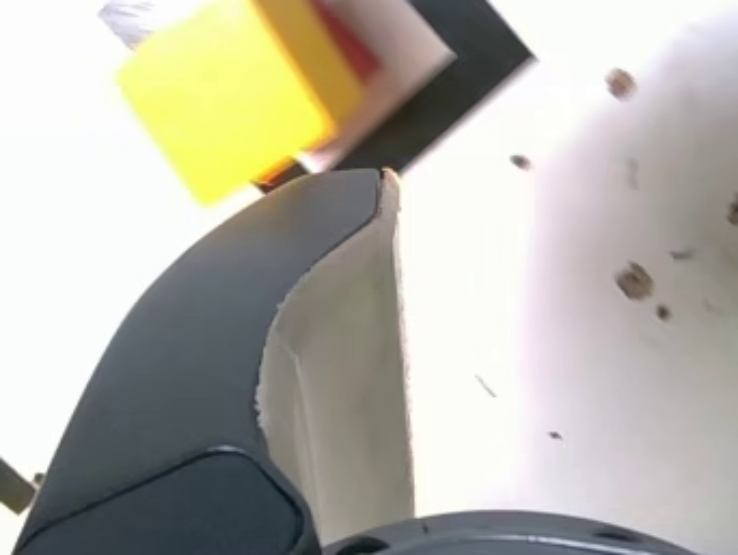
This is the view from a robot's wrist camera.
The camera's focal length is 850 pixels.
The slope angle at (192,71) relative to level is 2 deg.
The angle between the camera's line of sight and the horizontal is 65 deg.
